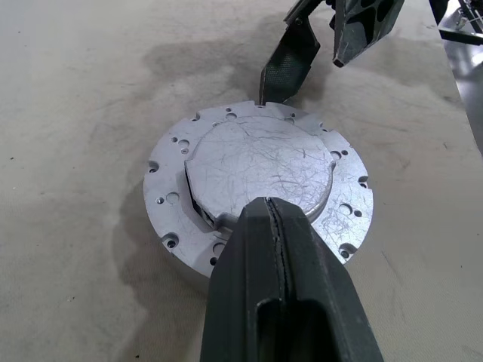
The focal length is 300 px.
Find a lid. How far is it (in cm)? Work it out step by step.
Position in the image: (259, 163)
Edges: (188, 177), (333, 159)
Span in pixels = √((333 - 188)² + (177 - 159)²) = 146 px
True span ≈ 6.0 cm
Distance from the camera = focal length · true span / span in pixels = 300 · 6.0 / 146 = 12.3 cm
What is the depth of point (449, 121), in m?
0.205
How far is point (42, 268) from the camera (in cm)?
12.6
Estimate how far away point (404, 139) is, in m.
0.189
